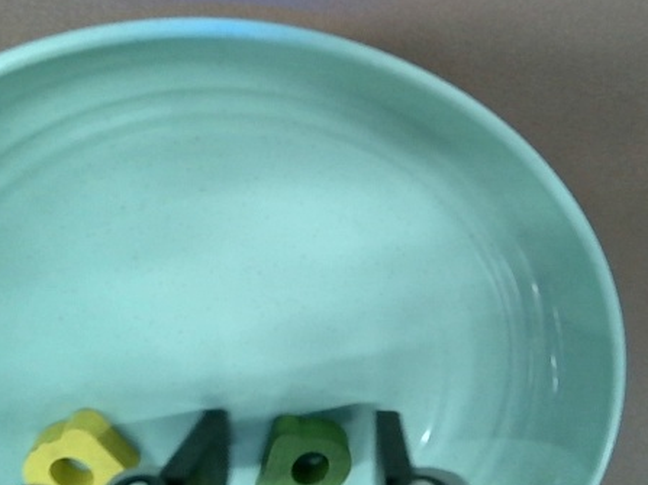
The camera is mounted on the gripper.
Between the green plate at (234, 209) and the dark green round-bowled letter at (306, 469), the one closer to the camera is the green plate.
